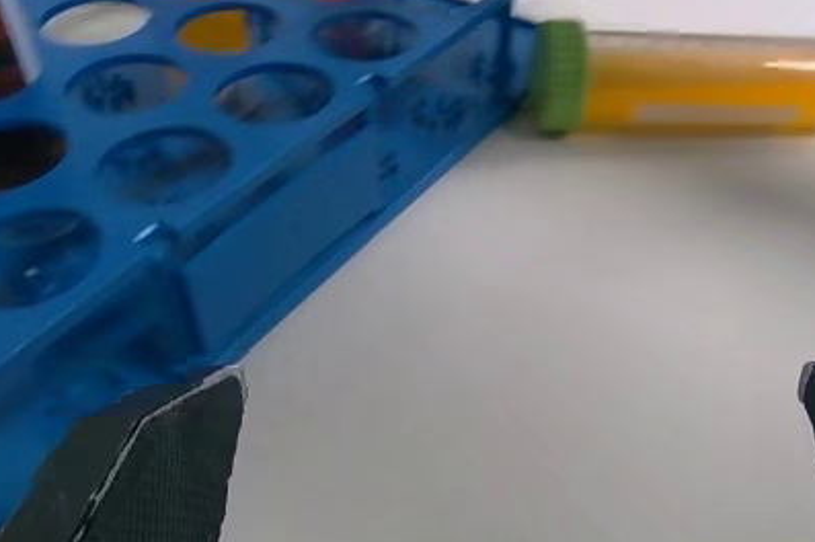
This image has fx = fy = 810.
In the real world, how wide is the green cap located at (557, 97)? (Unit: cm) Approximately 1.7 cm.
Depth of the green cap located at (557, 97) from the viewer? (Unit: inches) Approximately 9.7 in.
